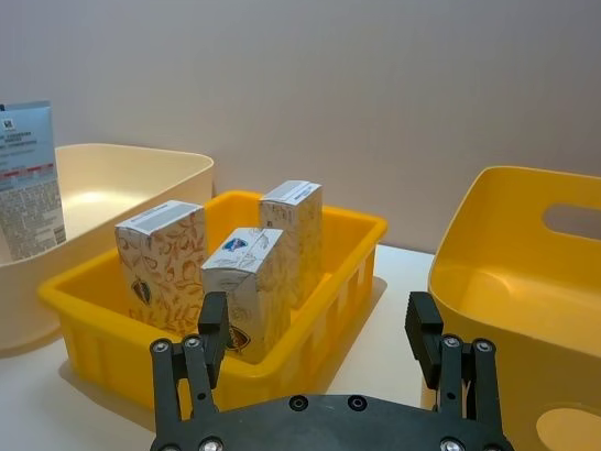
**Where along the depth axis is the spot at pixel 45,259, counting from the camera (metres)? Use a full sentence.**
The estimated depth of the spot at pixel 45,259 from the camera is 0.314 metres.

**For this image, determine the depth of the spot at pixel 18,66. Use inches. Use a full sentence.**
The spot at pixel 18,66 has a depth from the camera of 25.6 inches.

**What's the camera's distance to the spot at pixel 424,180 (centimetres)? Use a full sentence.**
The distance between the lens and the spot at pixel 424,180 is 48.5 centimetres.

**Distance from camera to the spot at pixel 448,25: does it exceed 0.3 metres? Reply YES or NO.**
YES

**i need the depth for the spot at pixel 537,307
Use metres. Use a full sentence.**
The spot at pixel 537,307 lies at roughly 0.413 metres from the camera.

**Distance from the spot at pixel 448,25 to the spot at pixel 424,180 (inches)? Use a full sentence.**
The 3D distance between the spot at pixel 424,180 and the spot at pixel 448,25 comes to 6.3 inches.

